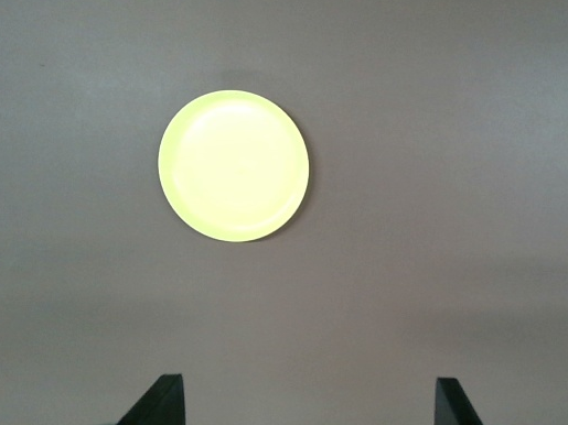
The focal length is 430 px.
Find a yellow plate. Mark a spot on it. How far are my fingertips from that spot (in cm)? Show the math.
Where the fingertips would meet: at (314, 388), depth ≈ 16.4 cm
Yellow plate: at (233, 154), depth ≈ 53.2 cm
Forward = object depth - fingertip depth = 53.2 - 16.4 = 36.8 cm
Right of the fingertips ≈ -12.5 cm
Down from the fingertips ≈ -15.7 cm
Straight-line distance = sqrt(forward^2 + right^2 + down^2) = sqrt(36.8^2 + (-12.5)^2 + (-15.7)^2) = 41.9 cm
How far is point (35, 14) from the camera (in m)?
0.509
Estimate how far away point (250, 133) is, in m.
0.527
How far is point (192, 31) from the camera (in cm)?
51.2
